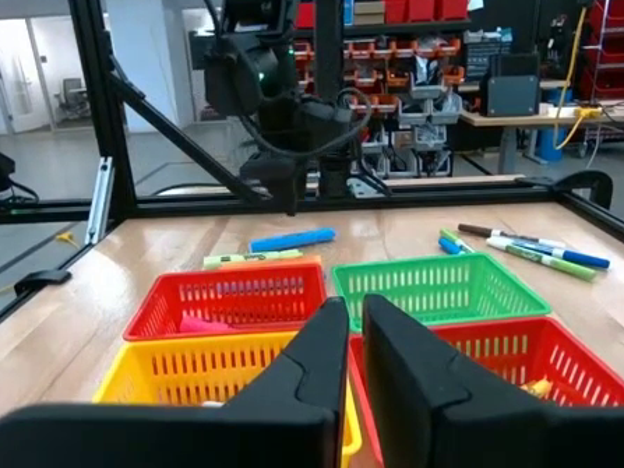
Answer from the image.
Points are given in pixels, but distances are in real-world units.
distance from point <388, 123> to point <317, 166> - 1538mm.
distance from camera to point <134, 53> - 4317mm.
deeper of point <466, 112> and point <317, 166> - Point <466, 112>.
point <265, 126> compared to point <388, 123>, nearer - Point <265, 126>.
